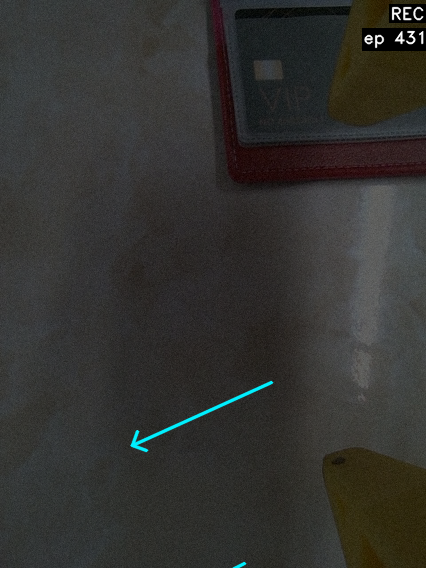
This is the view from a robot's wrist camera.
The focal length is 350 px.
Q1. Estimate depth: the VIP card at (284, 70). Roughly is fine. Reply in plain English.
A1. From the look of it, the VIP card at (284, 70) is 13 centimetres from the camera.

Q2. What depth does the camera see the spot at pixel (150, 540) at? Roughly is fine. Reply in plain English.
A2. The spot at pixel (150, 540) appears at a camera distance of 12 centimetres.

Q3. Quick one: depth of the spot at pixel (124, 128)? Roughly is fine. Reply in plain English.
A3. The spot at pixel (124, 128) is at a depth of 14 centimetres.

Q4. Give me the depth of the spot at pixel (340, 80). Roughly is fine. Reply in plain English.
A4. In this image, the depth of the spot at pixel (340, 80) is roughly 8 centimetres.

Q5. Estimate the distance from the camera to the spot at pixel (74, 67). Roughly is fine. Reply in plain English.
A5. The depth at the spot at pixel (74, 67) is 14 centimetres.

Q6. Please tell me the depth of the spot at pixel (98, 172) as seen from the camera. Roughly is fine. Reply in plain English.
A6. In this image, the depth of the spot at pixel (98, 172) is roughly 13 centimetres.

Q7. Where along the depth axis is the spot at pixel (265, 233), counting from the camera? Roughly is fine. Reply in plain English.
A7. The spot at pixel (265, 233) has a depth from the camera of 13 centimetres.

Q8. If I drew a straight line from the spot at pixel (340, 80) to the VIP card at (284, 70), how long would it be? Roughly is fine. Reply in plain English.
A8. The vector from the spot at pixel (340, 80) to the VIP card at (284, 70) has a length of 6 centimetres.

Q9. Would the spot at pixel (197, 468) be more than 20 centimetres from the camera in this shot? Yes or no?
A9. No

